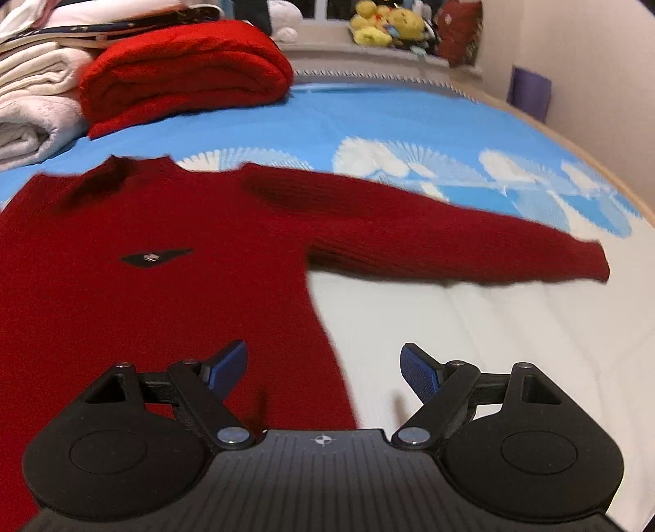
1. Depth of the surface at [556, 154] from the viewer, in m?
About 0.643 m.
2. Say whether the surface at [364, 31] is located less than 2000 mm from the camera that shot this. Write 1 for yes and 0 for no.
1
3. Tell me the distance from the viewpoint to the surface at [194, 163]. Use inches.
Looks like 18.2 in.
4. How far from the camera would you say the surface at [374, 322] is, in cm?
24.8 cm or so.
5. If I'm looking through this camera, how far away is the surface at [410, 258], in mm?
It's about 277 mm away.
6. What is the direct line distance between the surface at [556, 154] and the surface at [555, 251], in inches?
The distance is about 24.4 in.
